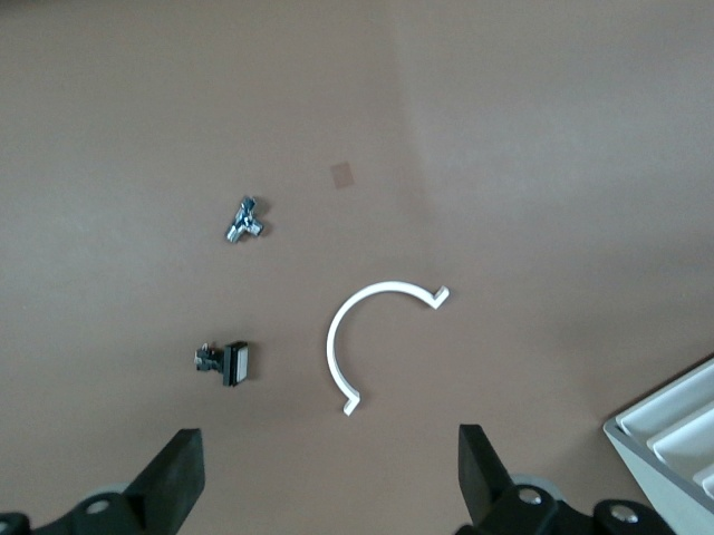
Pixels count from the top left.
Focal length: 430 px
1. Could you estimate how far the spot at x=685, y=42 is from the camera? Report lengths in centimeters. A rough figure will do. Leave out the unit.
52
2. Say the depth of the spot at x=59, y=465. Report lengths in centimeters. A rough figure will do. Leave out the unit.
56
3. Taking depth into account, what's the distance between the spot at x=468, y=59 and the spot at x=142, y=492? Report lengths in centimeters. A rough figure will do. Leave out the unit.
55
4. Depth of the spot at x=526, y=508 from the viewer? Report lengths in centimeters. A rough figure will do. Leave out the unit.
10
